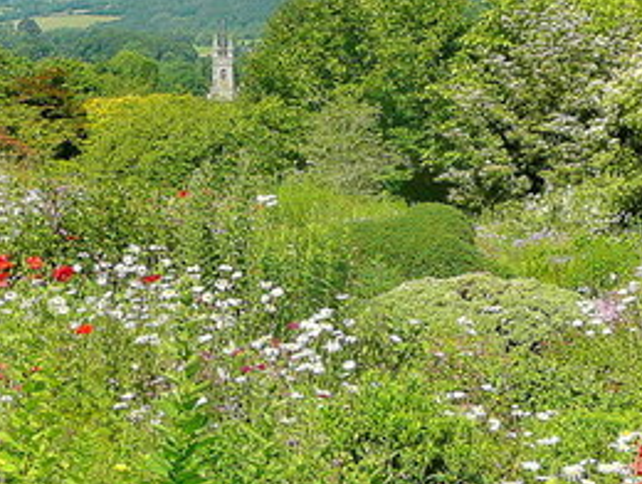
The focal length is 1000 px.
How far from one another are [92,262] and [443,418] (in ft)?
11.9

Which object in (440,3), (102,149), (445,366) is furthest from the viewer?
(440,3)

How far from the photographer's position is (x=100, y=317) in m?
6.35

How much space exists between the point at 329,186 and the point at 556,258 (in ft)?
23.5

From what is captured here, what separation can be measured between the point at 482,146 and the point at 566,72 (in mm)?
2182

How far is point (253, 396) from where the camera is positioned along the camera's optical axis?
4.80 m

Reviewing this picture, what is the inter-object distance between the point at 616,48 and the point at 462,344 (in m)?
12.1

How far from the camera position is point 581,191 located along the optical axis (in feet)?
52.3

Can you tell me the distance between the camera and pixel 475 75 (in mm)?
20074

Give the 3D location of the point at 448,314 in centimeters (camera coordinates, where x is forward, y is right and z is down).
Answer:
(766, 90, 54)

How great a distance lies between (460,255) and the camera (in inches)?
389

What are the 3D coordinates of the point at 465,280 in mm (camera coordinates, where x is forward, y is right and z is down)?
(8382, 1121, 307)

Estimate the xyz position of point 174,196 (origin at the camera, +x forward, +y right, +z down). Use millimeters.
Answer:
(9885, -1468, -455)

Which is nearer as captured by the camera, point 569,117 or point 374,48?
point 569,117

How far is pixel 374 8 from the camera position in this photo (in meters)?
37.2

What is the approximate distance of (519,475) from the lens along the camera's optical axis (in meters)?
5.17

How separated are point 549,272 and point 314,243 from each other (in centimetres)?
295

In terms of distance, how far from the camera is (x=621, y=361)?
7156 millimetres

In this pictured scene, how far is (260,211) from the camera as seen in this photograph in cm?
924

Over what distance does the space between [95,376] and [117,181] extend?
3.89 meters

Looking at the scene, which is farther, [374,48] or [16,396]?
[374,48]

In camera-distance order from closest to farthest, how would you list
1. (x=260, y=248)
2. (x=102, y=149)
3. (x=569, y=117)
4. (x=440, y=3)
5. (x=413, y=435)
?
(x=413, y=435), (x=260, y=248), (x=102, y=149), (x=569, y=117), (x=440, y=3)

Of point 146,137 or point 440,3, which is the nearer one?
point 146,137
